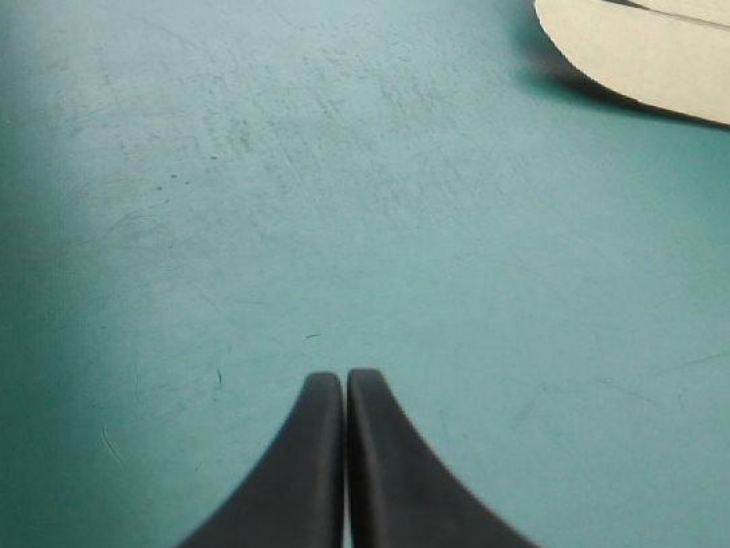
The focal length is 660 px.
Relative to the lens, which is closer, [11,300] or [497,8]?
[11,300]

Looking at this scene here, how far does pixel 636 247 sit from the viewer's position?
0.411m

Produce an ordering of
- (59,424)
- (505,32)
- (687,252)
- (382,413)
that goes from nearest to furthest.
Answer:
(382,413)
(59,424)
(687,252)
(505,32)

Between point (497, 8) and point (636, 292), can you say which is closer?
point (636, 292)

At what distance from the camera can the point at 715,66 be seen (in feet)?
1.548

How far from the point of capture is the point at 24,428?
0.287m

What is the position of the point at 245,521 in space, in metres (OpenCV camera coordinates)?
(-0.013, 0.027, 0.073)

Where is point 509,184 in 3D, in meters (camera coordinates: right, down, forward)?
(0.094, -0.059, 0.435)

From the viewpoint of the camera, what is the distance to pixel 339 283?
1.186 feet

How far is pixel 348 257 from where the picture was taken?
1.228 ft

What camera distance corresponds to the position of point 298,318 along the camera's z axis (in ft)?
1.124

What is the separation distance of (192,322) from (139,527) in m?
0.101

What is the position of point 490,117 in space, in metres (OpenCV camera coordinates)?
(0.091, -0.114, 0.482)

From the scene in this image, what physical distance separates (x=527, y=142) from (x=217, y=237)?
231 millimetres

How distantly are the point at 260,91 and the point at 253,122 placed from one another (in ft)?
0.121

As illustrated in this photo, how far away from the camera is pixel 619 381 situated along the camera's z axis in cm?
34.3

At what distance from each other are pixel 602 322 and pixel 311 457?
1.021 ft

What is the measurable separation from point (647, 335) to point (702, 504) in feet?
0.298

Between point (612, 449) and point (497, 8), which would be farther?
point (497, 8)

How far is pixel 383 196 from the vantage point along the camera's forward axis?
41.2 cm

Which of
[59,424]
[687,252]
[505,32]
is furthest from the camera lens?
[505,32]

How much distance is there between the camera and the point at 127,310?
0.332 m

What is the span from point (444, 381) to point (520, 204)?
0.148 metres
